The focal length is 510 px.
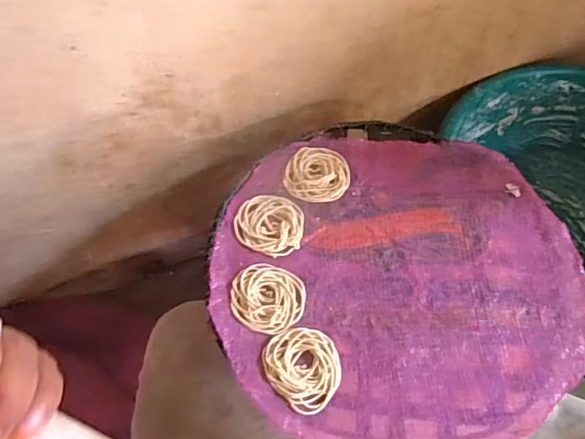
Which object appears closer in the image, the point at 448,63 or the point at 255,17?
the point at 255,17

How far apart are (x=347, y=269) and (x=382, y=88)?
1.006 feet

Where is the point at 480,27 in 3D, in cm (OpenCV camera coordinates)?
(25.6, -26.1, 69.5)

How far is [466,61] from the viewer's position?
2.423ft

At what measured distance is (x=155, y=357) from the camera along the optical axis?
59.6 cm

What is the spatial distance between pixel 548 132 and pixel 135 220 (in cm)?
70.4

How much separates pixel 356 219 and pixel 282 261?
0.315ft

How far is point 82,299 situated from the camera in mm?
732

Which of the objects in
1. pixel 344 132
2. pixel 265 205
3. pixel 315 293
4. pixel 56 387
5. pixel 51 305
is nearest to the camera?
pixel 56 387

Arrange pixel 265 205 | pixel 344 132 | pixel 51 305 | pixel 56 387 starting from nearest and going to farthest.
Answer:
pixel 56 387
pixel 265 205
pixel 344 132
pixel 51 305

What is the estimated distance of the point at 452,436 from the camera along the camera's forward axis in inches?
16.63

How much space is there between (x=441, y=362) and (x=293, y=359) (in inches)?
5.39

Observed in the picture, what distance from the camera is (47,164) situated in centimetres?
55.4

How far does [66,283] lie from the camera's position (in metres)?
0.724

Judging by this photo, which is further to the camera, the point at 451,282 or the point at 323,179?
the point at 323,179

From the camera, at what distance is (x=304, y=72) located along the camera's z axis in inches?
24.37

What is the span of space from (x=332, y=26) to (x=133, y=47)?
22.4 centimetres

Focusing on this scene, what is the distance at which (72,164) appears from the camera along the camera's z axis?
567 millimetres

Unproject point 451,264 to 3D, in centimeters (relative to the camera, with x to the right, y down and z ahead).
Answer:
(16.5, 4.6, 52.1)

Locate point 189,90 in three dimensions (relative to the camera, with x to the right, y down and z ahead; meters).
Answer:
(-0.111, -0.139, 0.561)

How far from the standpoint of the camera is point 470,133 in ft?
2.750

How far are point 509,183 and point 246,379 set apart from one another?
1.169ft

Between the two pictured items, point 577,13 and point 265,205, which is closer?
point 265,205
